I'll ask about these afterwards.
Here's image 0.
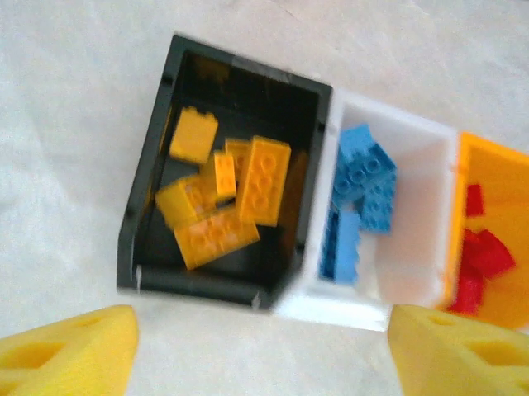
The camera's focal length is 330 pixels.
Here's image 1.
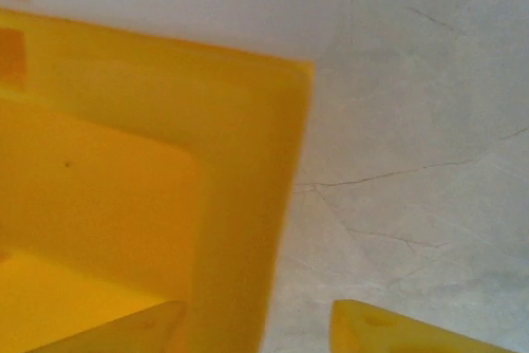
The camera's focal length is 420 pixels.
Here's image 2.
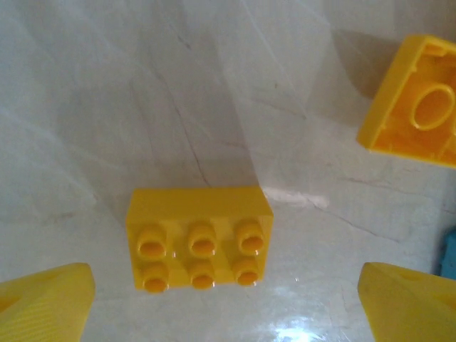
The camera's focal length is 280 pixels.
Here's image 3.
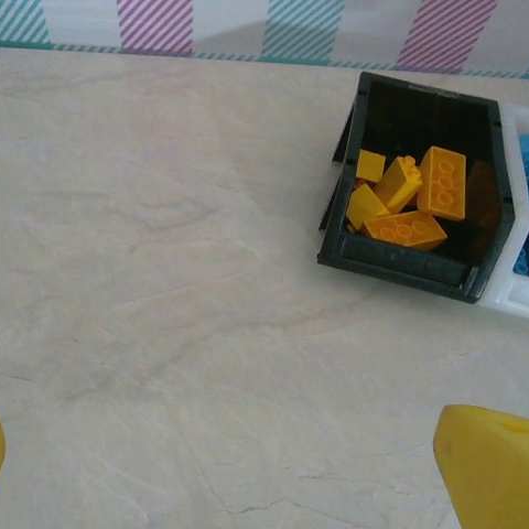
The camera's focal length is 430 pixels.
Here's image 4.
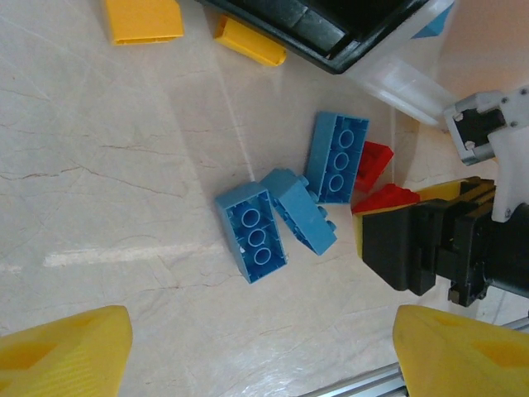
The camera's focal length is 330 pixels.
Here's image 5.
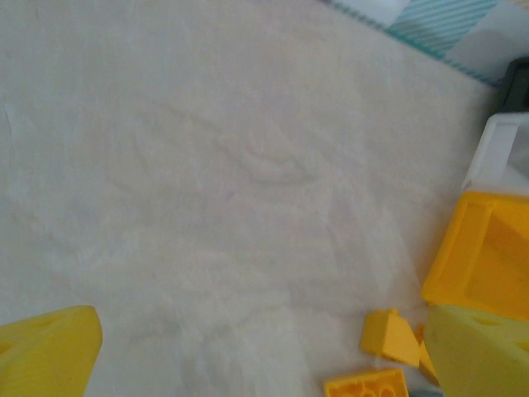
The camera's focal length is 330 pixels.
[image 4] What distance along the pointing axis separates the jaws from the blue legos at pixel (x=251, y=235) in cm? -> 12.0
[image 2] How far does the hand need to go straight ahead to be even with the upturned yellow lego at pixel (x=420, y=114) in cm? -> 1.3
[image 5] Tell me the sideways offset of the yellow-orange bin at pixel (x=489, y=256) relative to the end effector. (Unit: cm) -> right 23.1
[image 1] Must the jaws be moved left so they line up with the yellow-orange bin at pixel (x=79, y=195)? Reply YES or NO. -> YES
